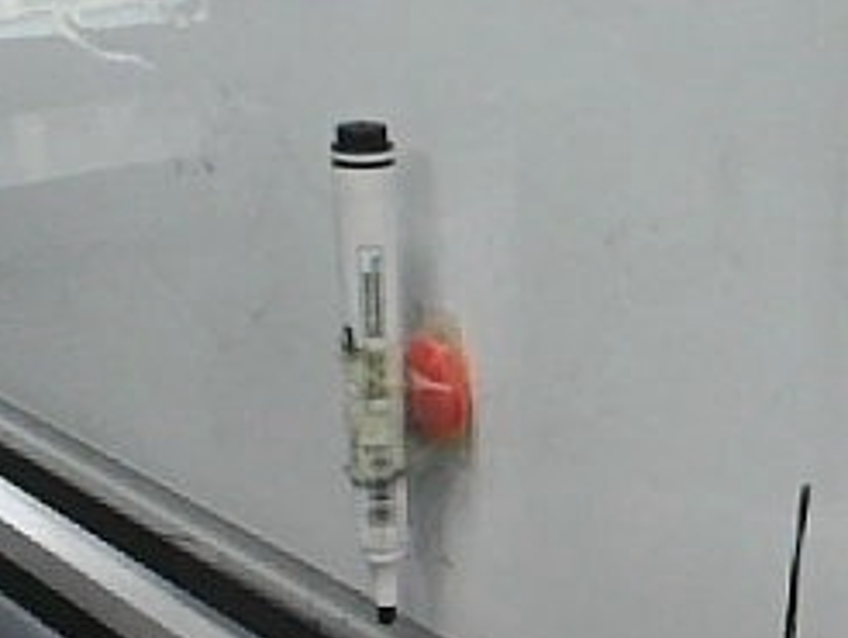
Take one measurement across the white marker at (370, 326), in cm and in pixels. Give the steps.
Actual size ≈ 13.5 cm
Endpoints: (362, 121), (382, 621)
Size in the image = sqrt((382 - 362)^2 + (621 - 121)^2) = 500 px
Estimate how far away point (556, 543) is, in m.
0.42
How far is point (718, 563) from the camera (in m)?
0.38
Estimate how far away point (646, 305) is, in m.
0.38
